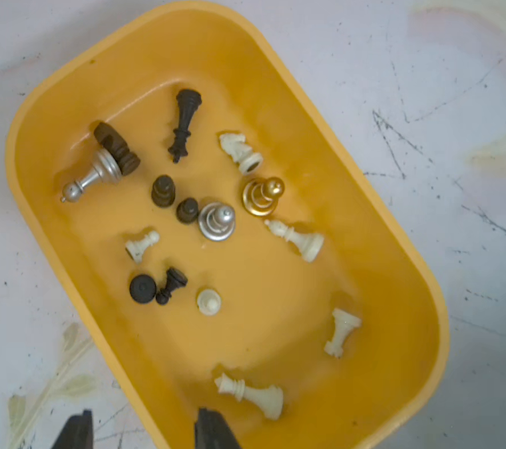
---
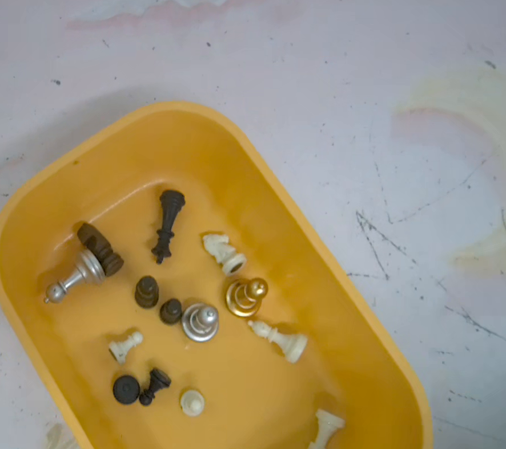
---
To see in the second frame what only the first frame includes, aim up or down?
down
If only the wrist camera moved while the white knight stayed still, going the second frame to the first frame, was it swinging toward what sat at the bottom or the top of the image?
the bottom
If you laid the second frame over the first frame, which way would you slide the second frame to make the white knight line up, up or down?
up
